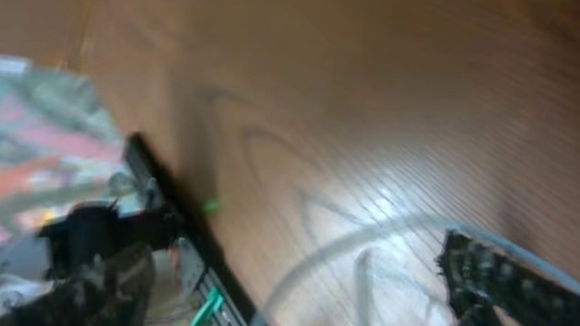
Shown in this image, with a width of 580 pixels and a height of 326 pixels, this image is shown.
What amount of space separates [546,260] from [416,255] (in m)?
0.082

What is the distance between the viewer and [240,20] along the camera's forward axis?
0.361 meters

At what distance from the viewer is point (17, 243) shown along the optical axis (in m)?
0.319

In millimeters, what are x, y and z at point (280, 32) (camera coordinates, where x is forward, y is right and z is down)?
(321, -10, -141)

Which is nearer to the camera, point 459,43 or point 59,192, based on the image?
point 459,43

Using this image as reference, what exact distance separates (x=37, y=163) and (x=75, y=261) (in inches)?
28.30

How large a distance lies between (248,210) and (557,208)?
0.947 ft

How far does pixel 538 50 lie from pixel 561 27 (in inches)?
0.59

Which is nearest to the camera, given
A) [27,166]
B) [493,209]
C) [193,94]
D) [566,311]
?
[566,311]

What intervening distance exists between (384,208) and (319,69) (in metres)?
0.145

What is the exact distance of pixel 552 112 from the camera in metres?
0.185

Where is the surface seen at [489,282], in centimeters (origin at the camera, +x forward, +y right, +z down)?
(7.4, 5.0, 3.0)

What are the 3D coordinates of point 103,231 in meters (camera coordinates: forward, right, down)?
(0.347, -0.218, 0.080)

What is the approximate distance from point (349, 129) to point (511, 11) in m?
0.140

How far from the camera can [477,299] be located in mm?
81

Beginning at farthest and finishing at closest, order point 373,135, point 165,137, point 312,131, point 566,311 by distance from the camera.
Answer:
point 165,137, point 312,131, point 373,135, point 566,311

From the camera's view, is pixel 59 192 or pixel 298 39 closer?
pixel 298 39

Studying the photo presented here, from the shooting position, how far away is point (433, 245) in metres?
0.234

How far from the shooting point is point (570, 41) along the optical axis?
178 mm

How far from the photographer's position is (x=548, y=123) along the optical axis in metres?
0.186

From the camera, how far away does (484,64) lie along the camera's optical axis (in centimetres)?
20.6

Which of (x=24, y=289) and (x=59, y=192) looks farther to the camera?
(x=59, y=192)

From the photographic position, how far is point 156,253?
16.55 inches
